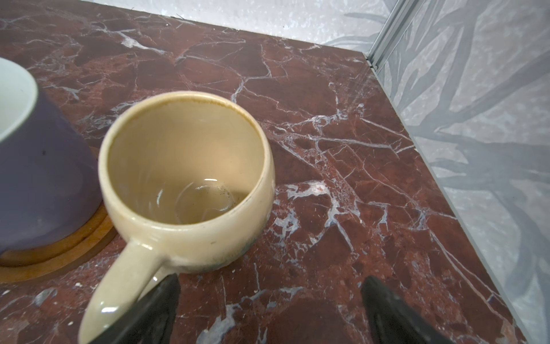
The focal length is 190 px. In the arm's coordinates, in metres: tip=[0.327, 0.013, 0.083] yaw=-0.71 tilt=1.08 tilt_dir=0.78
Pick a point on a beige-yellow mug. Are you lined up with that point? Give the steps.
Beige-yellow mug: pixel (184, 136)
Spot straight below the gripper: (250, 297)
Error right in the picture ≈ -0.057 m
Error up in the picture ≈ 0.085 m
Picture right, in the arm's axes = (cos(yaw), sin(yaw)) = (cos(-0.71), sin(-0.71)) = (0.758, -0.652)
Picture up, in the arm's axes = (-sin(yaw), cos(yaw)) = (0.652, 0.758)
Move = error right * picture right + error up * picture up = -0.057 * (0.758, -0.652) + 0.085 * (0.652, 0.758) = (0.012, 0.102) m
Target = tip + move = (0.327, 0.013) + (0.012, 0.102) = (0.339, 0.115) m
Distance to move = sqrt(0.012^2 + 0.102^2) = 0.103 m
Lined up (within 0.02 m)? 0.103 >= 0.02, so no
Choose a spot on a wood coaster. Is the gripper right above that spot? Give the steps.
Wood coaster: pixel (44, 262)
Spot straight below the gripper: (250, 297)
Error right in the picture ≈ -0.147 m
Error up in the picture ≈ 0.020 m
Picture right, in the arm's axes = (cos(yaw), sin(yaw)) = (cos(-0.71), sin(-0.71)) = (0.758, -0.652)
Picture up, in the arm's axes = (-sin(yaw), cos(yaw)) = (0.652, 0.758)
Move = error right * picture right + error up * picture up = -0.147 * (0.758, -0.652) + 0.020 * (0.652, 0.758) = (-0.098, 0.111) m
Target = tip + move = (0.327, 0.013) + (-0.098, 0.111) = (0.229, 0.124) m
Distance to move = sqrt((-0.098)^2 + 0.111^2) = 0.148 m
Lined up (within 0.02 m)? 0.148 >= 0.02, so no
